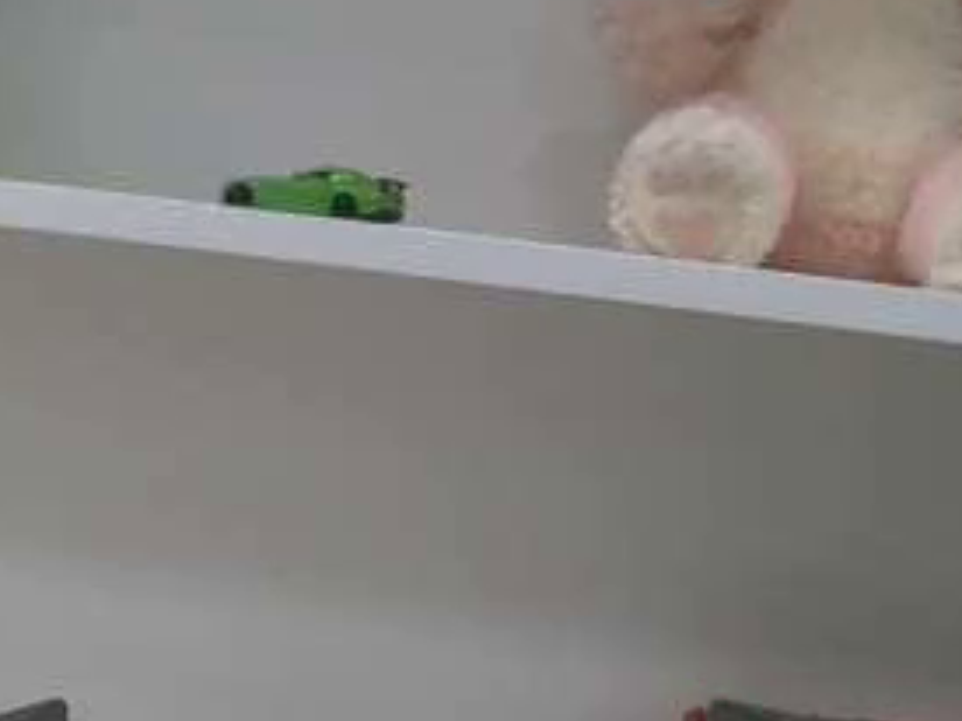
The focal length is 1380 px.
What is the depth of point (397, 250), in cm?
52.4
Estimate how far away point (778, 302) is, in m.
0.51
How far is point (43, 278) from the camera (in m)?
0.79
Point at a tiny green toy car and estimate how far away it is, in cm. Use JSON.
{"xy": [327, 190], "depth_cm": 59.2}
